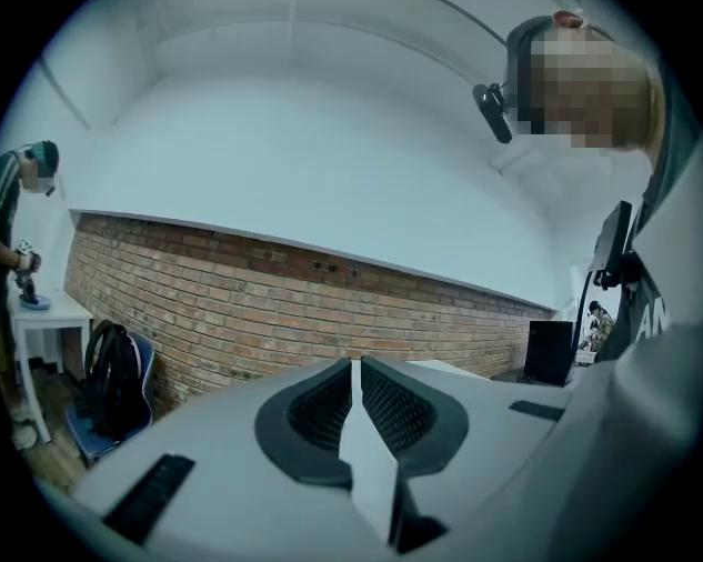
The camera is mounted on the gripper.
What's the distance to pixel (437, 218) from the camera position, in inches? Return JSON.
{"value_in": 36.1}
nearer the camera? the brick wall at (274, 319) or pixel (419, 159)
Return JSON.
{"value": "brick wall at (274, 319)"}
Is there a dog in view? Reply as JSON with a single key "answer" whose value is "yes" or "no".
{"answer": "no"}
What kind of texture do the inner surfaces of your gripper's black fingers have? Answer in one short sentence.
They have a bumpy, grid-like texture.
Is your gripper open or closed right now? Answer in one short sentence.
My gripper looks closed or nearly closed, with its two fingers close together.
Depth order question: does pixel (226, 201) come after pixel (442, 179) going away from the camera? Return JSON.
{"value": false}
